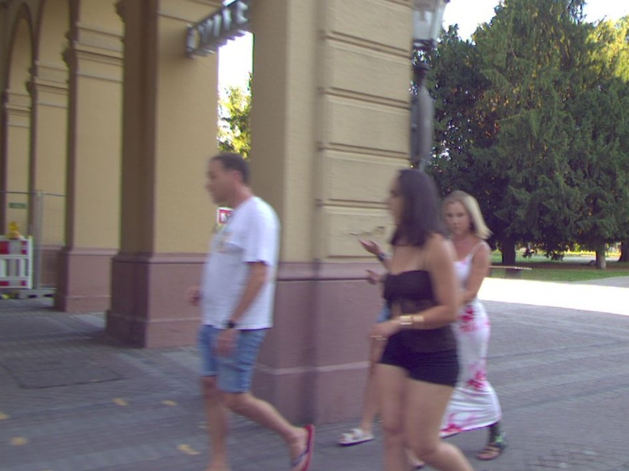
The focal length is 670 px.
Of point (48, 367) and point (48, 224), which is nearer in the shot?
point (48, 367)

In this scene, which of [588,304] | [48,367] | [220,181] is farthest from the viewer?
[588,304]

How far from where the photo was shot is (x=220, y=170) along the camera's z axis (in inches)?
150

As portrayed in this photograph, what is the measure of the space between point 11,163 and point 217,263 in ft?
49.1

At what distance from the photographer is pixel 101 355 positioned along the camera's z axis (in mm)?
7447

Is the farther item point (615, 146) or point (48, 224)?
point (615, 146)

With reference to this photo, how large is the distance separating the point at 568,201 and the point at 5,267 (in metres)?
21.5

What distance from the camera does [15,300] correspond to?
12743mm

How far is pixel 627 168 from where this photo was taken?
28.2 meters

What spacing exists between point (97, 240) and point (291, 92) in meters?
7.51

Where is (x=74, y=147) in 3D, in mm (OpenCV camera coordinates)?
(-3817, -1364, 11507)

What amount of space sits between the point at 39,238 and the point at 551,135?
22420 millimetres

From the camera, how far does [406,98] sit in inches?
219

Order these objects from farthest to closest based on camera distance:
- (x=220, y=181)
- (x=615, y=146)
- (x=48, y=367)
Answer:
1. (x=615, y=146)
2. (x=48, y=367)
3. (x=220, y=181)

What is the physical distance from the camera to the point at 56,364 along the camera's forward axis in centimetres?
690

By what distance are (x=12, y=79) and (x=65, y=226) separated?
22.2 ft

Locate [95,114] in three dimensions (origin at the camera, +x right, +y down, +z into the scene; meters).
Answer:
(-3.53, -1.91, 11.63)

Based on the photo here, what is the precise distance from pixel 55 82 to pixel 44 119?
2.50 ft

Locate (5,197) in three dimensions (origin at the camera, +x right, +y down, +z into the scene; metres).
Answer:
(-7.20, -0.84, 17.04)

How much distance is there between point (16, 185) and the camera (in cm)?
1712

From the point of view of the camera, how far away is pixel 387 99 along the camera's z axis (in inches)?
215

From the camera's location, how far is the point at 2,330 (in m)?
9.27

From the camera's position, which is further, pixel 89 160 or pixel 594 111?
pixel 594 111
